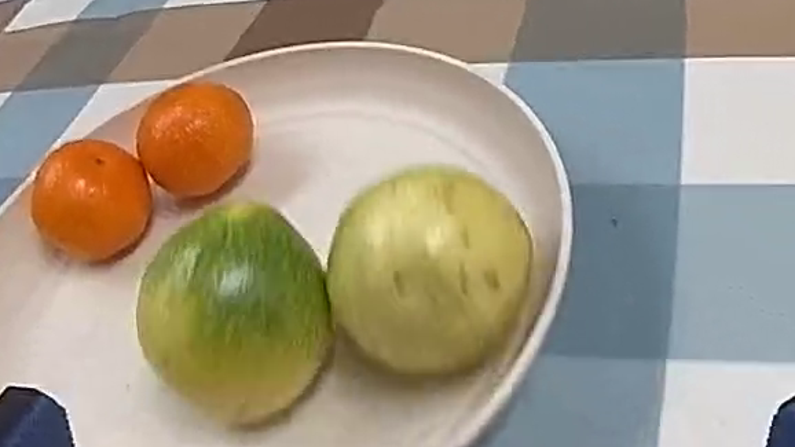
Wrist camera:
Would the large green-yellow fruit at (230,304) survive a crop that discards the right half of the image? -> yes
To drop the large green-yellow fruit at (230,304) out of the shot soonest, which way should the camera pan, right or left? -> right
